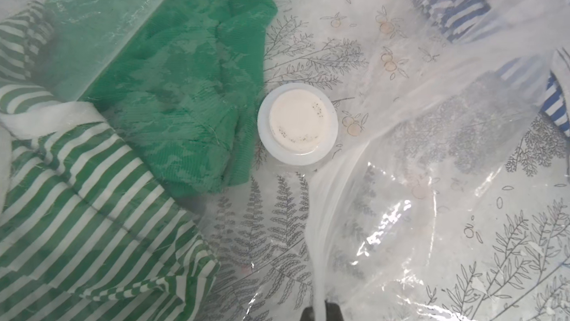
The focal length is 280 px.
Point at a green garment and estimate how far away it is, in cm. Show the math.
Pixel: (162, 6)
Edge pixels: (57, 29), (262, 64)
Apparent span = sqrt((262 - 57)^2 + (64 - 29)^2) = 208 px
Real span ≈ 14.2 cm
Depth = focal length * real span / apparent span = 280 * 14.2 / 208 = 19.1 cm
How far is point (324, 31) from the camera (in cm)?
22.3
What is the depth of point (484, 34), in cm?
22.1
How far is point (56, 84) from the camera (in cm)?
17.5
